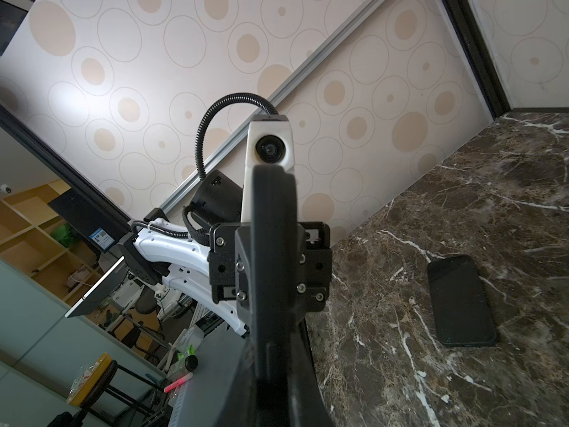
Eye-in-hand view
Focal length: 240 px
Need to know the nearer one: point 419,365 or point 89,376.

Point 419,365

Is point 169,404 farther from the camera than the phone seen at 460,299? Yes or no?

Yes

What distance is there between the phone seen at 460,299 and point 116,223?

85.6 cm

